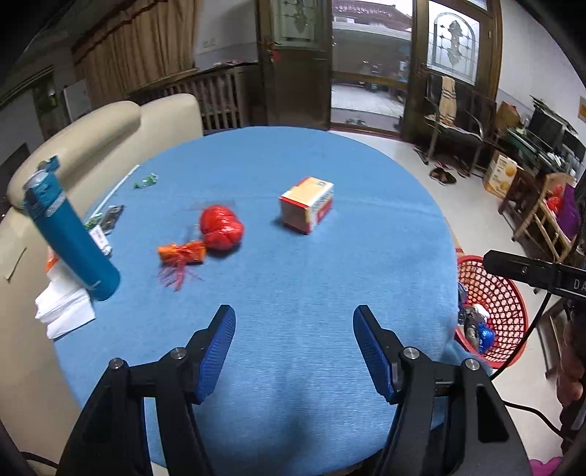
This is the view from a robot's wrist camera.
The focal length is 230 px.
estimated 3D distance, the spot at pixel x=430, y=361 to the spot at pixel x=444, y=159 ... 9.0 feet.
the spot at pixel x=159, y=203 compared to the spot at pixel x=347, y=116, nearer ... The spot at pixel x=159, y=203.
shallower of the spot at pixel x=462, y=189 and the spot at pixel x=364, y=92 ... The spot at pixel x=462, y=189.
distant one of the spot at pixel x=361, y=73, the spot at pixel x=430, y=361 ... The spot at pixel x=361, y=73.
